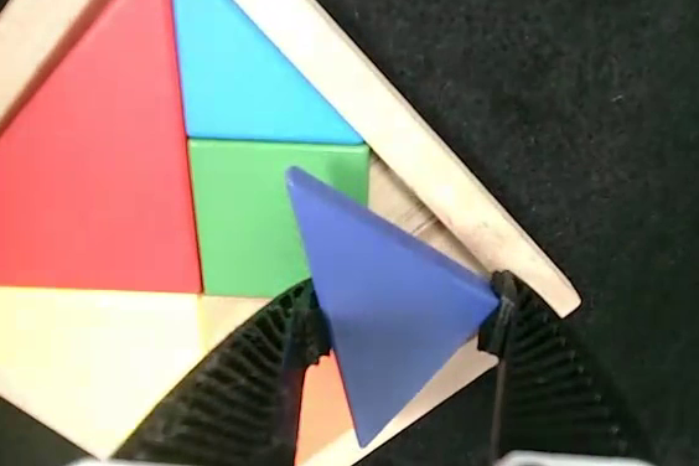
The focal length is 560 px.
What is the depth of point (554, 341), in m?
0.104
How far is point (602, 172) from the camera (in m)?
0.126
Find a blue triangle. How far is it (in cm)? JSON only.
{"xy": [402, 305], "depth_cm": 11.3}
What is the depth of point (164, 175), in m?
0.116
